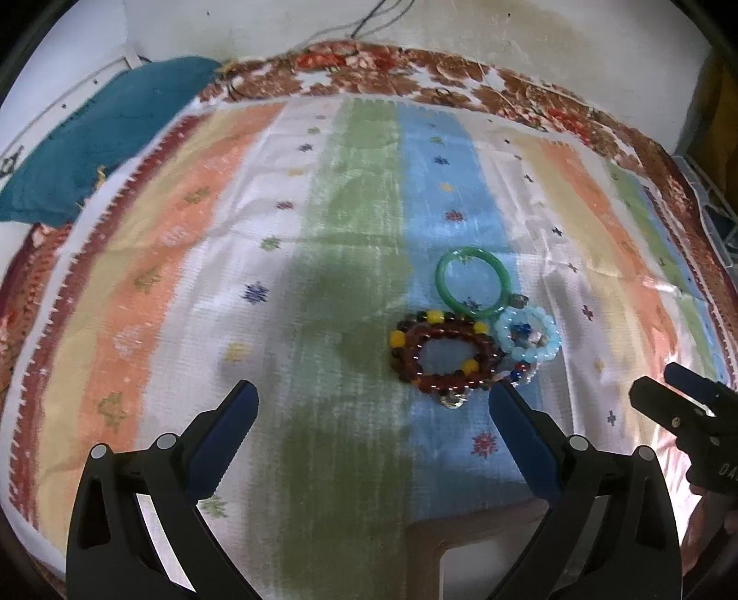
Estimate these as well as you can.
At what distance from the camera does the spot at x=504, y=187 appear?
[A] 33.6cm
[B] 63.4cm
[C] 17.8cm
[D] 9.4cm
[A]
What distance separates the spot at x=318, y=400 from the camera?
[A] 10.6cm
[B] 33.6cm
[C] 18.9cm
[C]
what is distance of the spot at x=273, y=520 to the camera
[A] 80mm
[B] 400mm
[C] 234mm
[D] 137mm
[D]
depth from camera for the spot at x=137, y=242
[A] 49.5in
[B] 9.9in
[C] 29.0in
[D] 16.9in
[B]
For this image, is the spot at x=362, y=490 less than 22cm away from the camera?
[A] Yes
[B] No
[A]
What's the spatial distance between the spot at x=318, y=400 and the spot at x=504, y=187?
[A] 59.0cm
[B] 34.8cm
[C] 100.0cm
[B]
